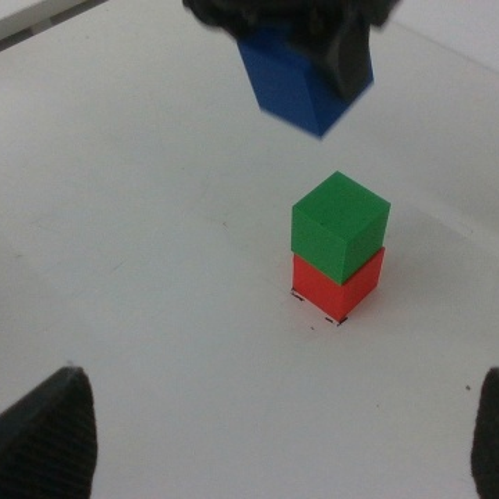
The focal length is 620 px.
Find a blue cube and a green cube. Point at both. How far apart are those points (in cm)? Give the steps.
Blue cube: at (295, 96), depth: about 32.7 cm
Green cube: at (338, 215), depth: about 43.1 cm
Gap across the image: about 6.8 cm
Depth gap = 43.1 - 32.7 = 10.4 cm
Distance = sqrt(gap across the image^2 + depth gap^2) = sqrt(6.8^2 + 10.4^2) = 12.4 cm
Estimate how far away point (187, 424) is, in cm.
44.3
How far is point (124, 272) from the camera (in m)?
0.528
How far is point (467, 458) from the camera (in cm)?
42.5
